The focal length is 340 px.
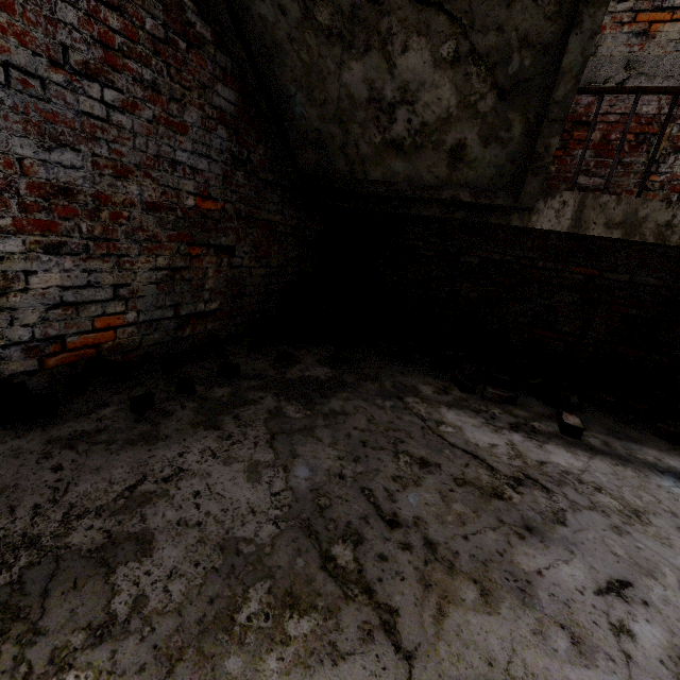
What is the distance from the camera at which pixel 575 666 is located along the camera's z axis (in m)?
1.04

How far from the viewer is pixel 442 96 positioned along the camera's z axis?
2.39 metres

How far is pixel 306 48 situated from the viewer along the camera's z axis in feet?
7.99

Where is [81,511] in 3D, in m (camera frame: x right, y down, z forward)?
(-0.98, 0.65, 1.28)

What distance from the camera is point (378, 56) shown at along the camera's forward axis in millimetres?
2312

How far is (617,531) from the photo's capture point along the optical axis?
64.3 inches

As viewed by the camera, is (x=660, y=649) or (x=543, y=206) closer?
(x=660, y=649)

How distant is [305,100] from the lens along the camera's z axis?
111 inches

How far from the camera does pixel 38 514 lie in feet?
4.08

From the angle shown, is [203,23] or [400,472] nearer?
[400,472]

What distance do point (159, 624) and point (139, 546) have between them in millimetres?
295

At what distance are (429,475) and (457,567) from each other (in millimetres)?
536

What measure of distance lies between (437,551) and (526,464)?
40.4 inches

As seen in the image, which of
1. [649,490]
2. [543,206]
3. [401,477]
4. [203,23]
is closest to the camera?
[401,477]

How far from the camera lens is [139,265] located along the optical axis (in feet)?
7.74

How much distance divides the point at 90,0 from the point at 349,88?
5.25ft

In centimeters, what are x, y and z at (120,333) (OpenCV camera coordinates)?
(-152, -5, 236)

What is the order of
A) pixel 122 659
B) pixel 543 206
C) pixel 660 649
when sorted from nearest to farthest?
1. pixel 122 659
2. pixel 660 649
3. pixel 543 206

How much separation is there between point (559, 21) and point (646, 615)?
278cm

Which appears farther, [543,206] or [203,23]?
[543,206]

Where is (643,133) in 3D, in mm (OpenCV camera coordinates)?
(3386, -2307, 3795)

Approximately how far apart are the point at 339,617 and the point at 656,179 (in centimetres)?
524

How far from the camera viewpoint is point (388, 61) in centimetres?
231
